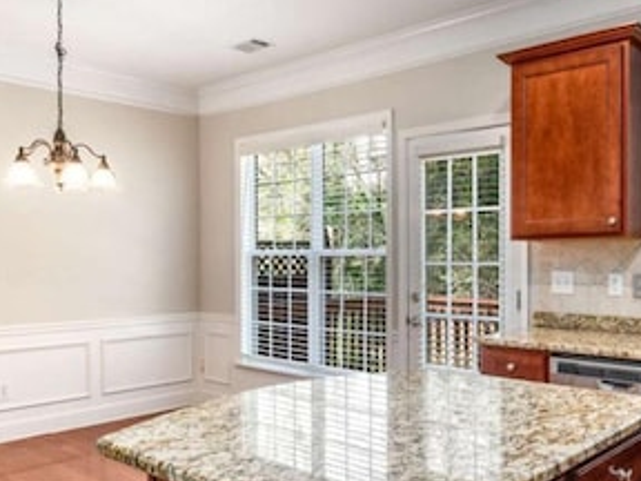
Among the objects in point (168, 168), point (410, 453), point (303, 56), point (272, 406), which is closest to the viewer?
point (410, 453)

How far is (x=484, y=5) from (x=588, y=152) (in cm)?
120

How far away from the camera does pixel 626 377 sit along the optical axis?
8.89 ft

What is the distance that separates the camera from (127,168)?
5.63 meters

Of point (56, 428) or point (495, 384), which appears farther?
point (56, 428)

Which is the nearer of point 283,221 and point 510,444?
point 510,444

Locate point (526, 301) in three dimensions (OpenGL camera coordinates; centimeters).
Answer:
(114, -34, -374)

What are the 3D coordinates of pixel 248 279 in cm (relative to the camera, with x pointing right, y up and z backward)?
(-56, -32, -564)

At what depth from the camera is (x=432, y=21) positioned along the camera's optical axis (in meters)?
4.17

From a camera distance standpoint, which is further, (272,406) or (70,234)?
(70,234)

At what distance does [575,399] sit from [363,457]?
2.50ft

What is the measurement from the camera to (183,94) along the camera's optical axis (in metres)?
5.97

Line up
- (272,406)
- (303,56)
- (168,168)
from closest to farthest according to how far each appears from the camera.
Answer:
1. (272,406)
2. (303,56)
3. (168,168)

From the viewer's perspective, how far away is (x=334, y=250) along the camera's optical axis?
496 centimetres

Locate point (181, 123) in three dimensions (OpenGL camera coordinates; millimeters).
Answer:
(-1137, 966, -5979)

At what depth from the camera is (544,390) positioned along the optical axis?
193 centimetres

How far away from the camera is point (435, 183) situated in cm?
423

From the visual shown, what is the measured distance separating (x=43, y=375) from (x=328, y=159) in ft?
8.38

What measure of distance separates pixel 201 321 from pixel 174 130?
5.30ft

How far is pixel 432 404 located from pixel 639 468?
536 mm

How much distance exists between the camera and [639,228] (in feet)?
10.5

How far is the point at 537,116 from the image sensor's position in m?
3.35

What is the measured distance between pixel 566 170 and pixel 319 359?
244cm
